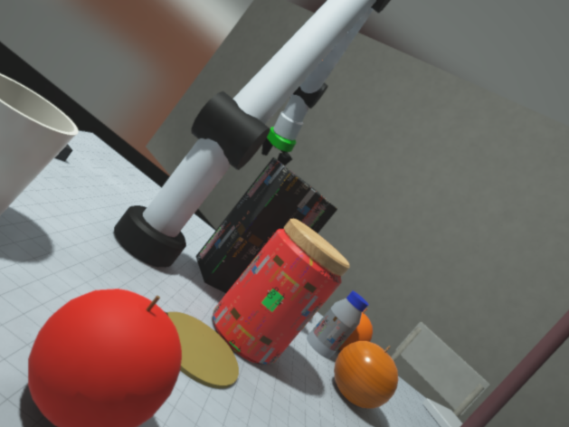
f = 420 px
* **farther from lens, the coaster at x=204, y=353 or the surface at x=192, y=414:** The coaster at x=204, y=353.
* **the jar at x=279, y=293 depth (from camera):** 16.4 inches.
* **measured distance the coaster at x=204, y=353 to the jar at x=279, y=293:** 3.5 inches.
